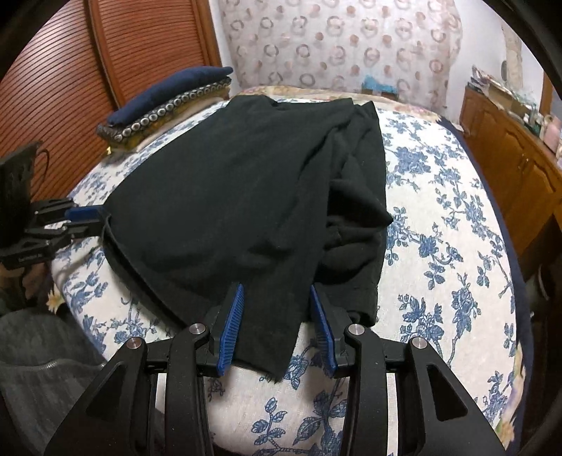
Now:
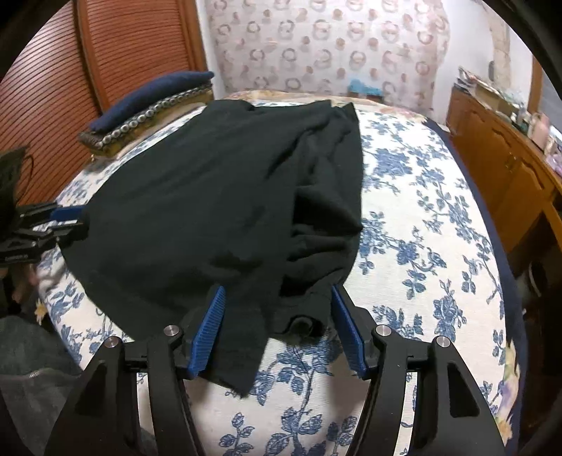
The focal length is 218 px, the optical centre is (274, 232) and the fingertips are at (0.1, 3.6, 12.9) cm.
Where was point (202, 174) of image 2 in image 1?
[231, 166]
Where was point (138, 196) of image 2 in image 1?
[165, 187]
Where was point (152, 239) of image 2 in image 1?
[183, 228]
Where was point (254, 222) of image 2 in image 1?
[290, 213]
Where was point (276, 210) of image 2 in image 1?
[311, 202]
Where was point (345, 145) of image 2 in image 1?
[367, 142]
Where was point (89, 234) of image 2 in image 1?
[109, 227]
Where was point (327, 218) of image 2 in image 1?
[359, 210]
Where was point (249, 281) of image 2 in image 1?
[283, 269]
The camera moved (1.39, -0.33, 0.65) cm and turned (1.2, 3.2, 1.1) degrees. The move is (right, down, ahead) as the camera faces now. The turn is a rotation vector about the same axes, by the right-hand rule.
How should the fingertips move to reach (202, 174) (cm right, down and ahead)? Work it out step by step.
Match in image 1: (231, 166)
Lens distortion: too large to triangulate
Depth by eye ≈ 17.8 cm
Right of the camera ≈ -6.3 cm
Down from the camera ≈ -5.1 cm
From the fingertips = (right, down, depth) − fingertips = (-6.3, -5.1, 17.8) − (0.1, 3.6, 12.9) = (-6.4, -8.7, 4.9) cm
Between the fingers? no
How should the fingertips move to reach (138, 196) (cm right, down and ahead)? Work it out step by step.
Match in image 1: (165, 187)
Lens distortion: too large to triangulate
Depth by eye ≈ 17.4 cm
Right of the camera ≈ -12.8 cm
Down from the camera ≈ -3.4 cm
From the fingertips = (right, down, depth) − fingertips = (-12.8, -3.4, 17.4) − (0.1, 3.6, 12.9) = (-12.9, -7.0, 4.5) cm
Between the fingers? no
